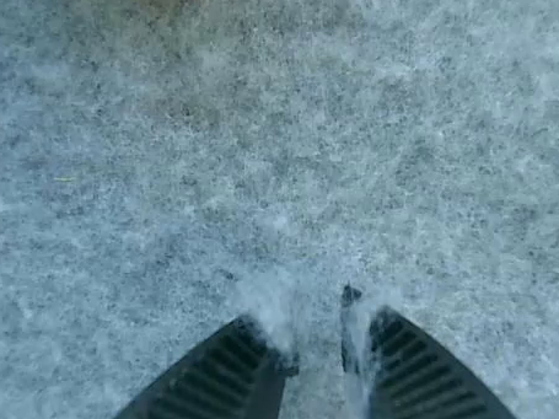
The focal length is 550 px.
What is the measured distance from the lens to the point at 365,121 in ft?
0.44

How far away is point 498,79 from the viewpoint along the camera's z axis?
5.08 inches

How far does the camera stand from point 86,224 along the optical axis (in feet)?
0.47

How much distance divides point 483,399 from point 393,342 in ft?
0.07

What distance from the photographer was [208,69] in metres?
0.14

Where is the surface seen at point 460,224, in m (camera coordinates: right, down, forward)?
(0.043, 0.003, 0.129)

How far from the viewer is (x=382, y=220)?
0.13 m

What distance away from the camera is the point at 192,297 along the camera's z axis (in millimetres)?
138

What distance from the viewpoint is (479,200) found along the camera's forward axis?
0.421 ft

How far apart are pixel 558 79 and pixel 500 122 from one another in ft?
0.05

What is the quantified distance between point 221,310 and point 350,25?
7.6 cm

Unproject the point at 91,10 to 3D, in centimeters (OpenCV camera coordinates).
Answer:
(-4.8, -5.0, 14.6)

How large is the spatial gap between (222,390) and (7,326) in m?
0.07

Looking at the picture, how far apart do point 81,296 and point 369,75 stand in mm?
90

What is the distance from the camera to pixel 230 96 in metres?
0.14

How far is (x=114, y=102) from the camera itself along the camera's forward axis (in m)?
0.14

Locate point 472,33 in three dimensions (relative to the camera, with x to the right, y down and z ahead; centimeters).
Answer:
(4.6, -4.2, 13.0)
